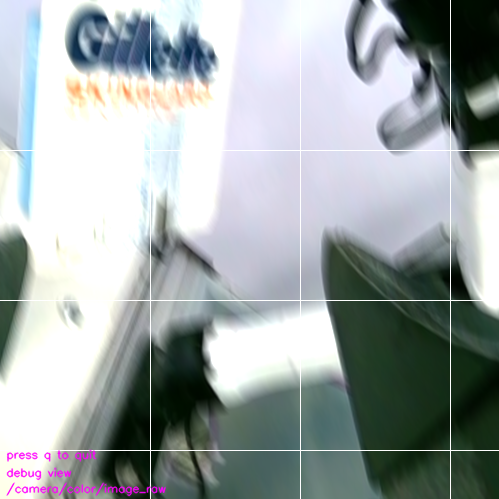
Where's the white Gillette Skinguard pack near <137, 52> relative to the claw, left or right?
Left.
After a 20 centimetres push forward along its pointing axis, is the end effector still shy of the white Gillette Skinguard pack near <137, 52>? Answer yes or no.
No.
